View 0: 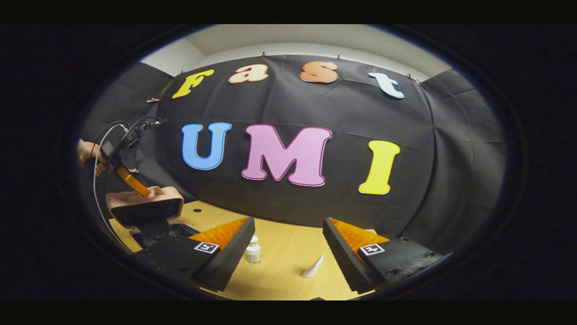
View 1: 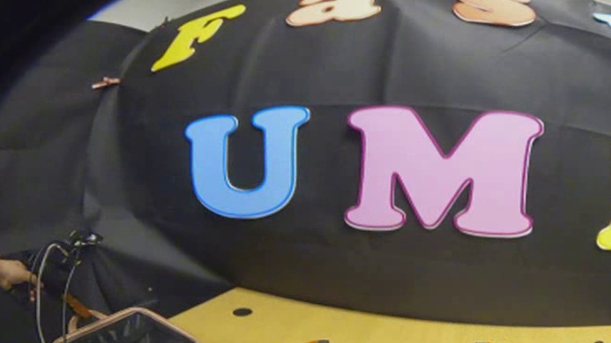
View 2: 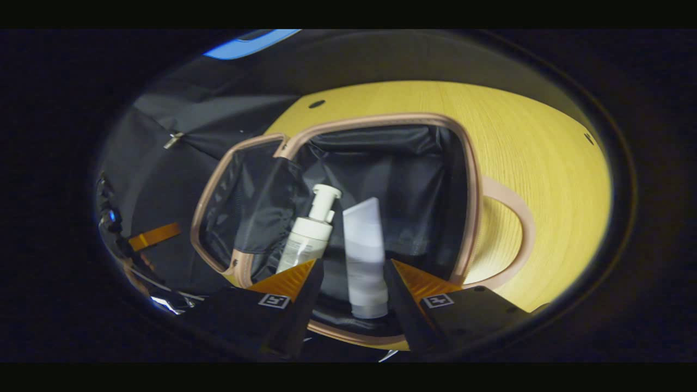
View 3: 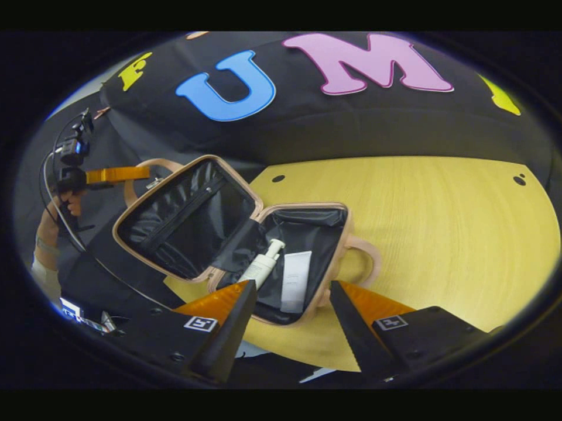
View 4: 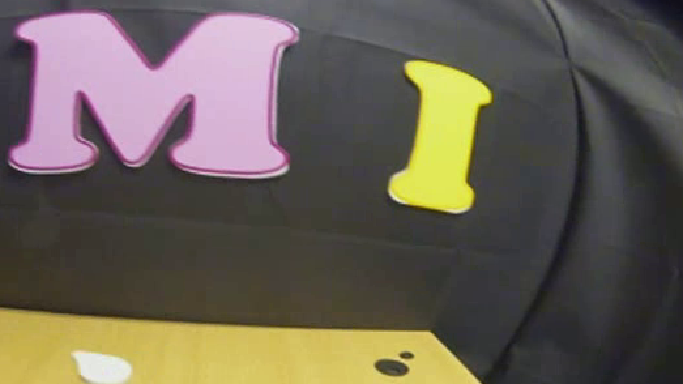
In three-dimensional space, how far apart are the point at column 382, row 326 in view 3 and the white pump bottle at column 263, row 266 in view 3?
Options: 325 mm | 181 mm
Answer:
325 mm
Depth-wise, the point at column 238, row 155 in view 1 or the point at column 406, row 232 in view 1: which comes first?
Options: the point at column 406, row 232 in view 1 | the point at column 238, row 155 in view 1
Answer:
the point at column 406, row 232 in view 1
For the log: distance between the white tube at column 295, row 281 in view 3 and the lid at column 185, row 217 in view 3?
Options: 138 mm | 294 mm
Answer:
294 mm
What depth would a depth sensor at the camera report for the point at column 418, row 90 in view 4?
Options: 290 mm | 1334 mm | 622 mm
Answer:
622 mm
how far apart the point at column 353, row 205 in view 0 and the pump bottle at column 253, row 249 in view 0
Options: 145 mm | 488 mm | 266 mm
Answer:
488 mm
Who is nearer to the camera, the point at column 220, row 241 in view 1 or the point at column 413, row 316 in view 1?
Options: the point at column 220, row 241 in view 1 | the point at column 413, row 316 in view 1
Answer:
the point at column 413, row 316 in view 1
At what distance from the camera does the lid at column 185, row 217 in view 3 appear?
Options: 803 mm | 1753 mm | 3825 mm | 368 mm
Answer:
368 mm
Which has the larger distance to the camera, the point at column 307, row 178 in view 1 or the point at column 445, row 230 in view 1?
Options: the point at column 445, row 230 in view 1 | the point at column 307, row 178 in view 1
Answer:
the point at column 307, row 178 in view 1
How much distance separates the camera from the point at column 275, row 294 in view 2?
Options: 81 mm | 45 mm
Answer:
81 mm
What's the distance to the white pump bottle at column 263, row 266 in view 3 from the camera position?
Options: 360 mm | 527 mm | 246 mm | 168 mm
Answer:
360 mm
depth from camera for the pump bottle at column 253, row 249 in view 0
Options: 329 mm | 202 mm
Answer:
329 mm
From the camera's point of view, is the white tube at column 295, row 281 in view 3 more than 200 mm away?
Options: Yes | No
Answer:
Yes
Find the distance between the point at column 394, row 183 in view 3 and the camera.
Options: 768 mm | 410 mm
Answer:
410 mm
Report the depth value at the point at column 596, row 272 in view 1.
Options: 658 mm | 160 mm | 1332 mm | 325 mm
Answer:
325 mm
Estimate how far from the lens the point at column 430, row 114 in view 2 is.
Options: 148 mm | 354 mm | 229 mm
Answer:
148 mm
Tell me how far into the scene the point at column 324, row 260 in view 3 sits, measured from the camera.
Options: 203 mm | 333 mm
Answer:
333 mm
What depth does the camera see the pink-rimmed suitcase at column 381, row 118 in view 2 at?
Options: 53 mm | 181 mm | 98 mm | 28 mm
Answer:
181 mm
